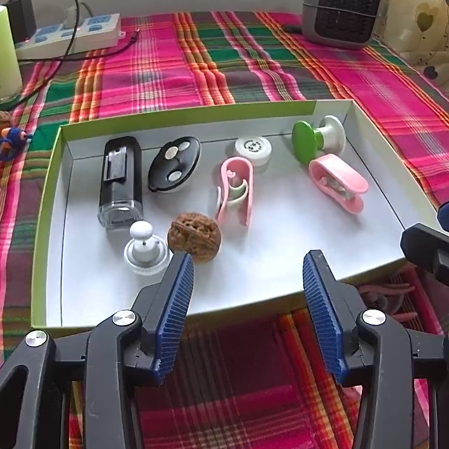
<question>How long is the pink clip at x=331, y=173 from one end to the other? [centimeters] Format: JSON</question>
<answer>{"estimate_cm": 4.6}</answer>
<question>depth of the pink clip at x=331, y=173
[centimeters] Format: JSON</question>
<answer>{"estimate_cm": 20.4}</answer>
